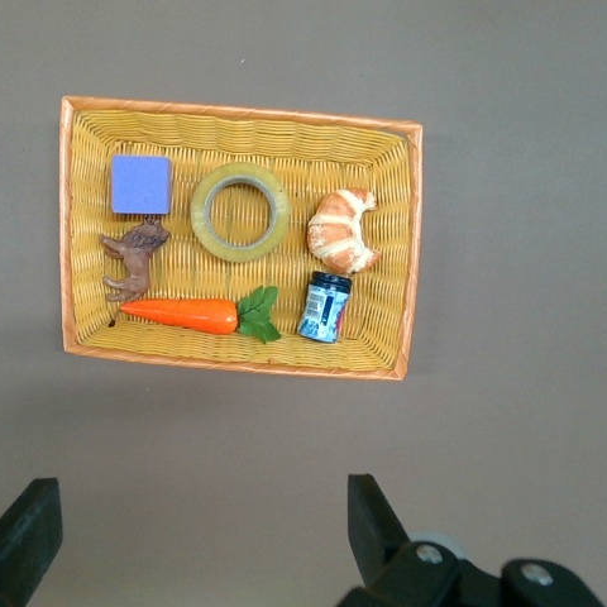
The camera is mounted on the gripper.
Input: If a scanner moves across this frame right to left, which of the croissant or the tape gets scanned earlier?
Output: the croissant
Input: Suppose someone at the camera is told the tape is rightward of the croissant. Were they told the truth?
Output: no
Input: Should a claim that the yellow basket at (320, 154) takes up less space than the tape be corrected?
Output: yes
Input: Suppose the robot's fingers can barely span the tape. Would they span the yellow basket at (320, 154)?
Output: no
